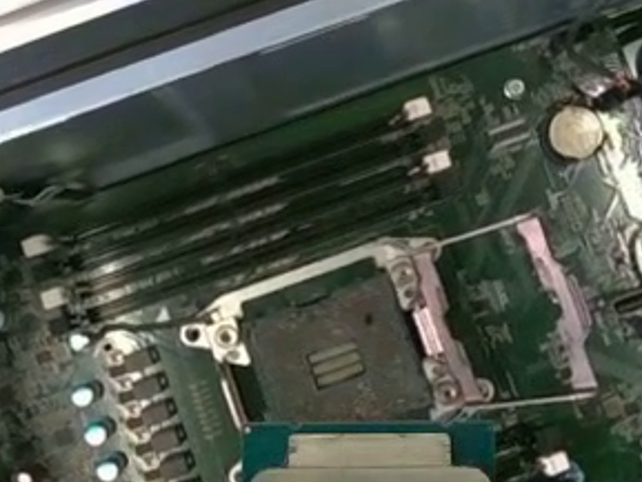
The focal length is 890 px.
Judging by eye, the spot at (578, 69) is 13.1 inches from the camera.
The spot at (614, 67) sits 13.1 inches from the camera.
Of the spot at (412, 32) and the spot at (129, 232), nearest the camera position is the spot at (412, 32).
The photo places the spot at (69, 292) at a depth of 12.5 inches.
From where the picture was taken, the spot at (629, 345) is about 13.0 inches away.
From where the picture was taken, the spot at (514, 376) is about 13.0 inches away.
